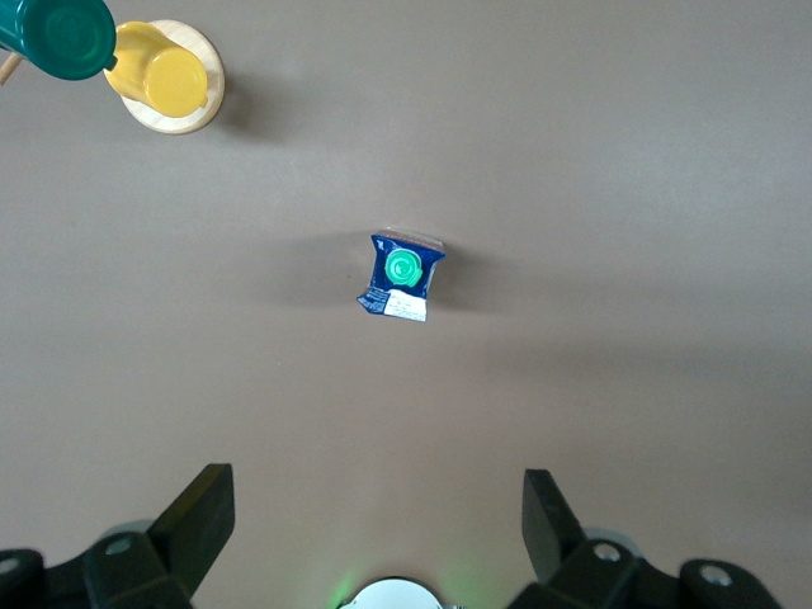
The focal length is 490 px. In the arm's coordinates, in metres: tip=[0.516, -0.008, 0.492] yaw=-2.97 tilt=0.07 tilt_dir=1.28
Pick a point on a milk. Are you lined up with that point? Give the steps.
Milk: pixel (404, 277)
Where the gripper would land: (414, 299)
Offset right in the image ≈ -0.004 m
Offset up in the image ≈ 0.047 m
Image right, in the arm's axes = (cos(yaw), sin(yaw)) = (cos(-2.97), sin(-2.97)) = (-0.985, -0.171)
Image up, in the arm's axes = (-sin(yaw), cos(yaw)) = (0.171, -0.985)
Move = offset right × image right + offset up × image up = -0.004 × (-0.985, -0.171) + 0.047 × (0.171, -0.985) = (0.012, -0.046) m
New position = tip + move = (0.516, -0.008) + (0.012, -0.046) = (0.528, -0.054) m
Distance to move = √(0.012² + (-0.046)²) = 0.048 m
Lined up (within 0.02 m)? 0.048 ≥ 0.02, so no
